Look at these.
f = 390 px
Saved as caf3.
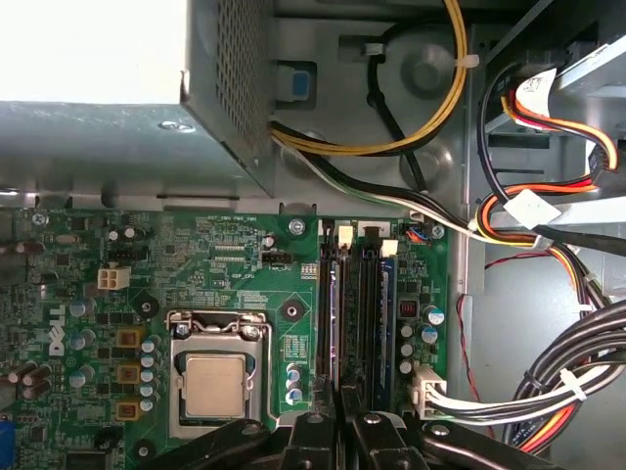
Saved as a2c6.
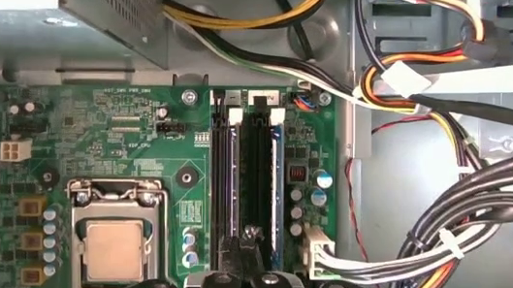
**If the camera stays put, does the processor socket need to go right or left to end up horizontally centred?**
right

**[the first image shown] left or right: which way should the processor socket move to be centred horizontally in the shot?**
right

